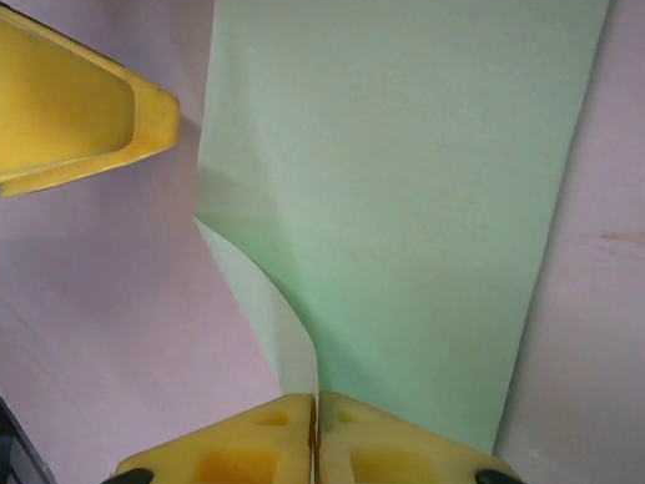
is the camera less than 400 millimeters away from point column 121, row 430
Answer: yes
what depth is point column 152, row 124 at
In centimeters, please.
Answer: about 14.3 centimeters
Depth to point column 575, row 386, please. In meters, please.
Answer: about 0.098 meters
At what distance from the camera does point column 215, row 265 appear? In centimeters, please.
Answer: about 16.7 centimeters
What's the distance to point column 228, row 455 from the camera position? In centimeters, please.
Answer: about 7.2 centimeters
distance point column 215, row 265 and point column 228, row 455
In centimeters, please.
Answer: about 10.1 centimeters
